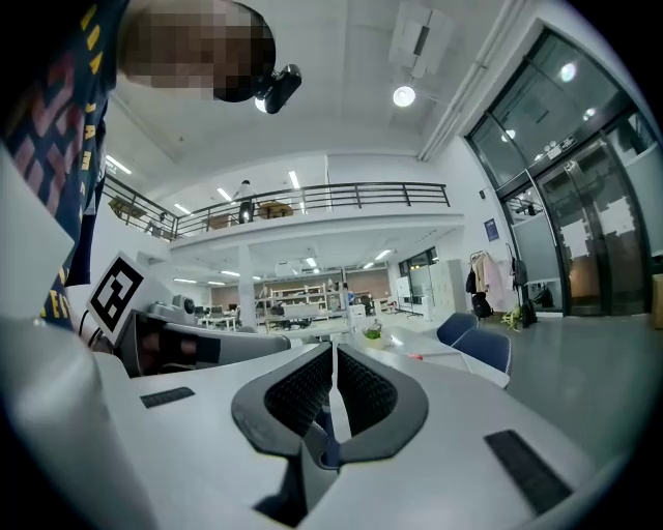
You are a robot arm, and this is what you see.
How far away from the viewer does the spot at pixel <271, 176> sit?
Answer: 488.4 centimeters
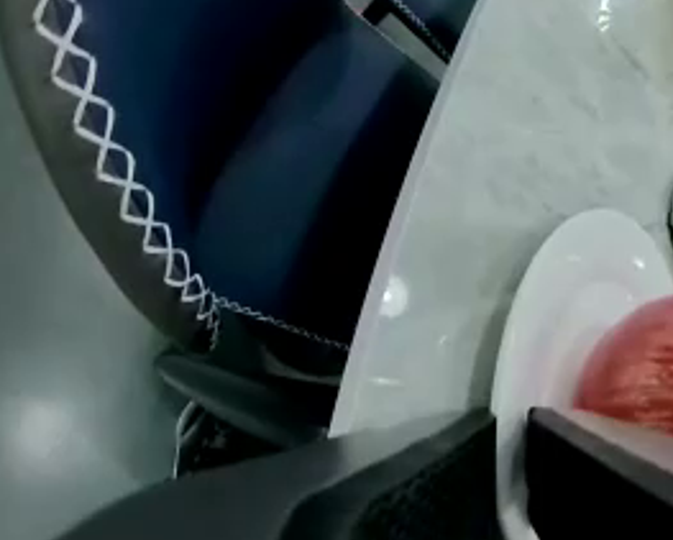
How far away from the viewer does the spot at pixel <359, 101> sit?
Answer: 41.0 centimeters
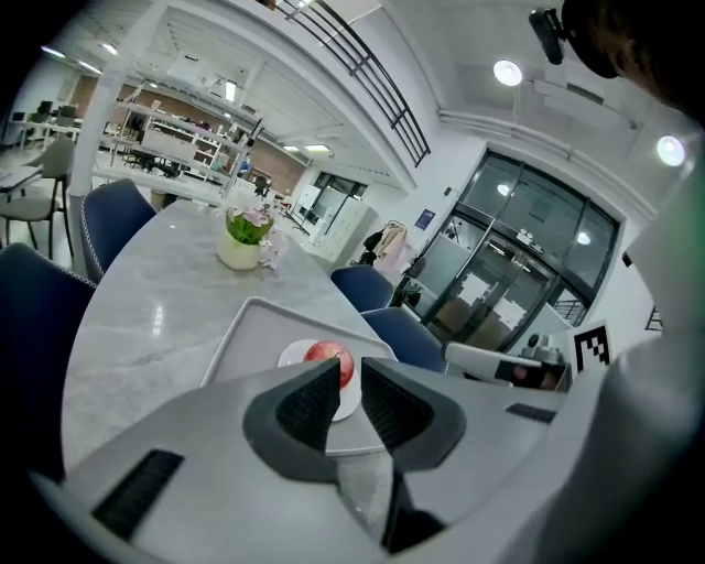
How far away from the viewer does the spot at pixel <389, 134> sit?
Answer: 238.7 centimeters
